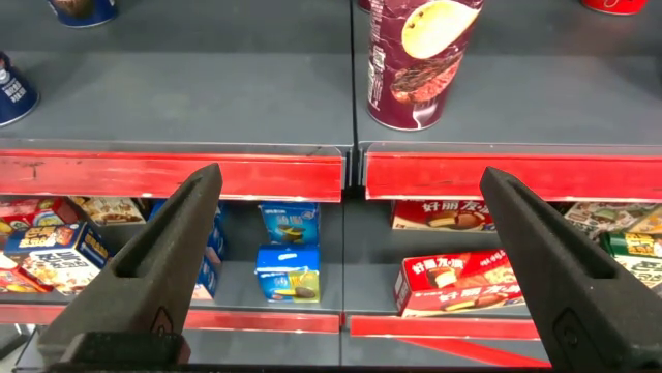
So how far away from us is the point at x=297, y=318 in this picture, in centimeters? 59.0 centimeters
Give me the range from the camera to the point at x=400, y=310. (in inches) 22.4 inches
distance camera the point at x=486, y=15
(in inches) 15.2 inches
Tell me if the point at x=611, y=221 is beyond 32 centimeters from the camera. Yes
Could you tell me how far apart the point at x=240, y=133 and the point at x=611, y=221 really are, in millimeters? 649 millimeters
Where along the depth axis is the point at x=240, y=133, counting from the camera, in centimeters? 30.4 centimeters
